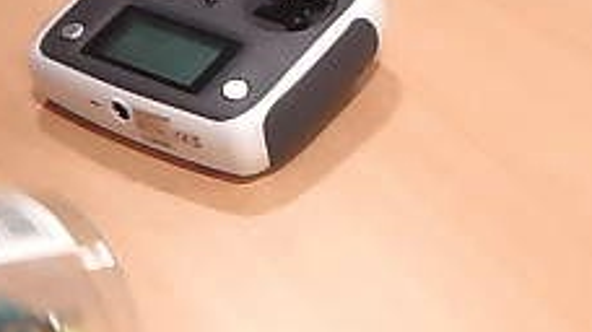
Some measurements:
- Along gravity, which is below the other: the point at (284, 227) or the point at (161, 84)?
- It's the point at (284, 227).
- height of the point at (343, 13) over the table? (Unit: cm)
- Its height is 5.3 cm.
